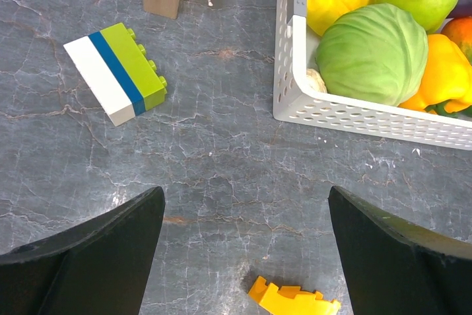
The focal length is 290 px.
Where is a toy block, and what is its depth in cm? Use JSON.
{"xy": [102, 82], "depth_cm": 21.5}
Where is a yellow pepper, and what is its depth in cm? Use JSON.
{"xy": [450, 84], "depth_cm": 26.6}
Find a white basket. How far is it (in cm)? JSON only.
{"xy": [308, 107], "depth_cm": 23.8}
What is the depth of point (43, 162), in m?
0.22
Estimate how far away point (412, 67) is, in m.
0.24
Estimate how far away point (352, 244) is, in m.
0.12
